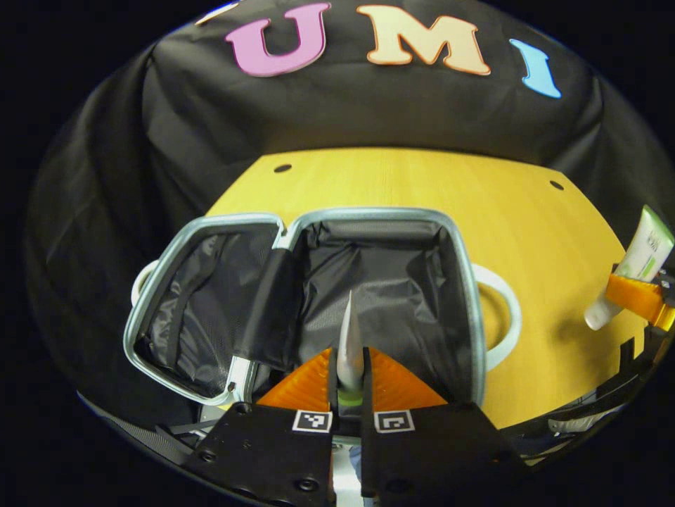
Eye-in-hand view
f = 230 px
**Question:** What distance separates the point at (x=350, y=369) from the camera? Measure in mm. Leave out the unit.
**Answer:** 100

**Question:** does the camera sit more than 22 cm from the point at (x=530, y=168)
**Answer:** yep

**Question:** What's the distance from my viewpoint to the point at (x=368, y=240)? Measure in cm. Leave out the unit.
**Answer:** 31.3

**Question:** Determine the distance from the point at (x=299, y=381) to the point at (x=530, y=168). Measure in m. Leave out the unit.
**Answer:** 0.885

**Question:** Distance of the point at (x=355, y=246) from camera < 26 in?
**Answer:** yep

